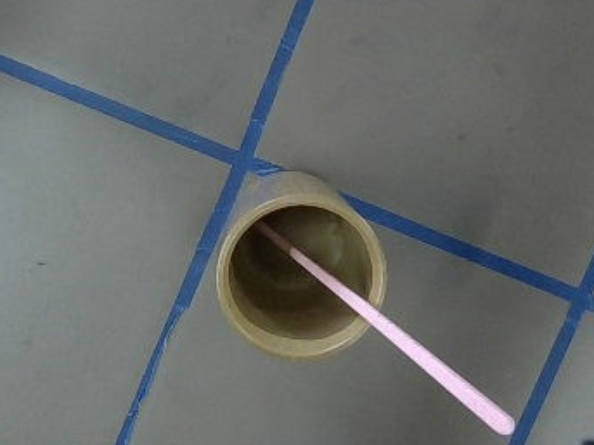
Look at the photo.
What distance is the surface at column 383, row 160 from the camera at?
51.5 cm
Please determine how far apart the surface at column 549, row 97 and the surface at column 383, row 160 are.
11.4 cm
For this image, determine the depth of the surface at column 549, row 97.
51.4 cm
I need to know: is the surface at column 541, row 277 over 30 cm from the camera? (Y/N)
Y
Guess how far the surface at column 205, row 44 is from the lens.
49.9 cm
